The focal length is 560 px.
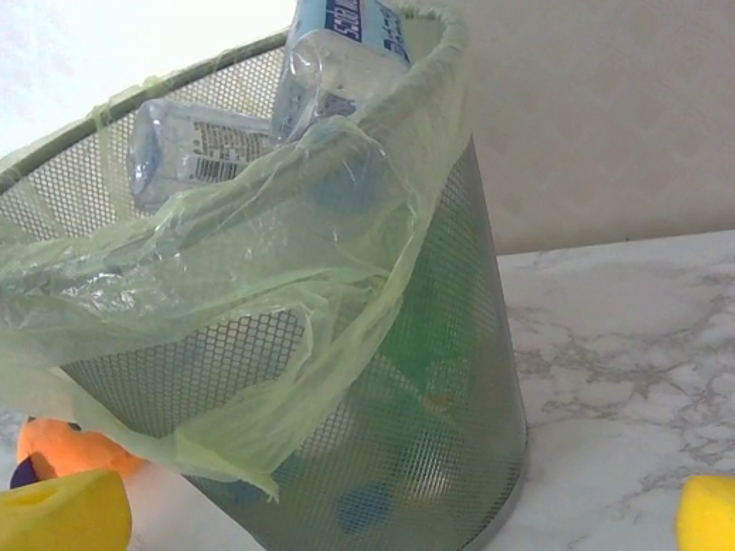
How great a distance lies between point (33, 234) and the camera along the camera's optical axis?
323mm

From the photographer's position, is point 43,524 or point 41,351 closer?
point 43,524

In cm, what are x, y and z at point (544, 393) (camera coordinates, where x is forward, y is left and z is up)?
(41.8, -13.6, -9.0)

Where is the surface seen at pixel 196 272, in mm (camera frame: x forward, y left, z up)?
(164, 49, 1)

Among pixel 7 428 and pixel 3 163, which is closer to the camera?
pixel 3 163

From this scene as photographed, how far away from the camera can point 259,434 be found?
8.35 inches

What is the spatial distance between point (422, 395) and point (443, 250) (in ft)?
0.221

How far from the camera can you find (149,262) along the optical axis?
160mm

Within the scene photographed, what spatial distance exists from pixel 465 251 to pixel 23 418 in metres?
0.618

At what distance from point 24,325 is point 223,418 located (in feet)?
0.233

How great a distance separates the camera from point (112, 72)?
1.897 ft

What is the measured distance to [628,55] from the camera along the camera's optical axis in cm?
43.4

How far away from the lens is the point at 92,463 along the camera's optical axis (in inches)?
17.76

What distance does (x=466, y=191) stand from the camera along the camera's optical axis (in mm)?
244

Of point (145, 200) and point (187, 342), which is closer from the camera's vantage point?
point (187, 342)

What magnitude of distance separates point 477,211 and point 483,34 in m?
0.261

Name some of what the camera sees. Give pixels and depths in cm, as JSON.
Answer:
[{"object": "pale-green liner", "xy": [350, 326], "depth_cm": 20.0}]

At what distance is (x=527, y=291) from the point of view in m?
0.518
